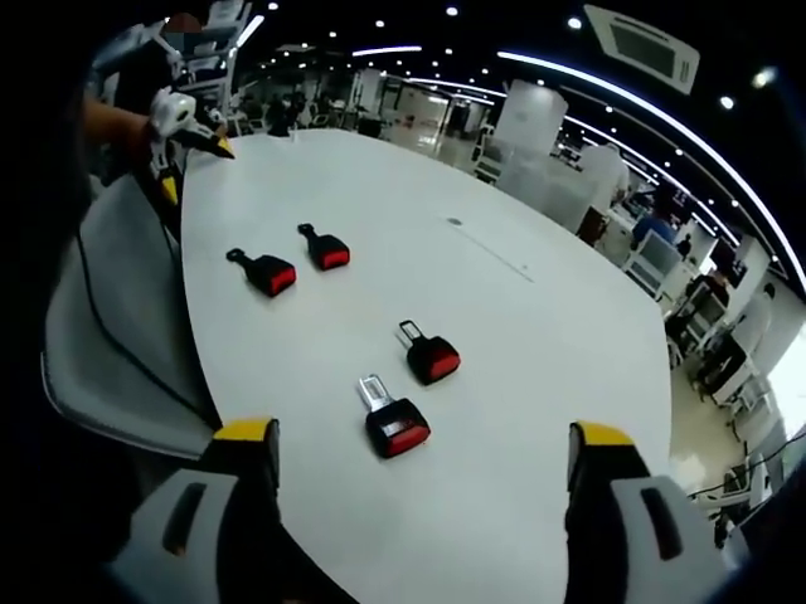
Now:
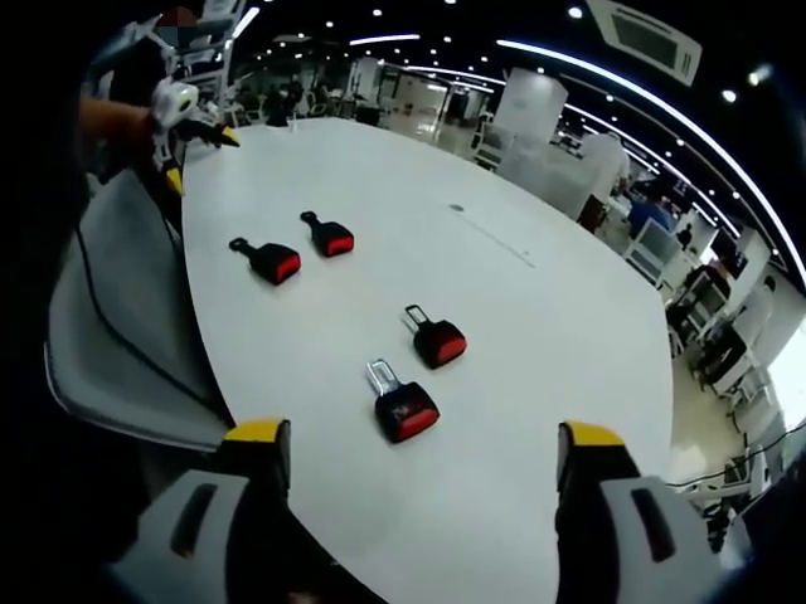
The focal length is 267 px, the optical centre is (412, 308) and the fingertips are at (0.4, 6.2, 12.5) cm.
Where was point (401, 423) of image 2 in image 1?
[391, 439]
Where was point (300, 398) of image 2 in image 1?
[294, 408]
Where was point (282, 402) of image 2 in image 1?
[277, 410]
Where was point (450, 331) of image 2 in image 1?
[443, 348]
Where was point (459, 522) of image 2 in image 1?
[451, 537]
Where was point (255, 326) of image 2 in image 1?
[249, 337]
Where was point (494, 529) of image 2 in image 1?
[489, 543]
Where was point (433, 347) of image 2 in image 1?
[426, 364]
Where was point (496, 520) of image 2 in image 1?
[491, 535]
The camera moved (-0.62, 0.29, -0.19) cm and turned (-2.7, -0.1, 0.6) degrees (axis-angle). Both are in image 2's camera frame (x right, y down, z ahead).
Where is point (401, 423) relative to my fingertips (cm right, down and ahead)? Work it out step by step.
Same point in image 1: (391, 439)
Lens distortion: small
With the camera's turn undone = (391, 439) rotated by (2.7, 0.1, -0.6) degrees = (393, 424)
Parallax in x = 393 - 401 = -8 px, too small to triangulate
Depth ≈ 22.5 cm
Right of the camera ≈ -1.0 cm
Down from the camera ≈ 10.5 cm
Offset = (right, down, depth) - fingertips = (-1.0, 10.5, 22.5) - (0.4, 6.2, 12.5) = (-1.4, 4.3, 10.0) cm
Is that point where the fingertips would close? no
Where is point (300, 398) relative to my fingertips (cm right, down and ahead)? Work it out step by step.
Same point in image 1: (294, 408)
Lens distortion: too large to triangulate
Depth ≈ 23.9 cm
Right of the camera ≈ -11.2 cm
Down from the camera ≈ 9.0 cm
Offset = (right, down, depth) - fingertips = (-11.2, 9.0, 23.9) - (0.4, 6.2, 12.5) = (-11.6, 2.8, 11.4) cm
Is that point where the fingertips would close? no
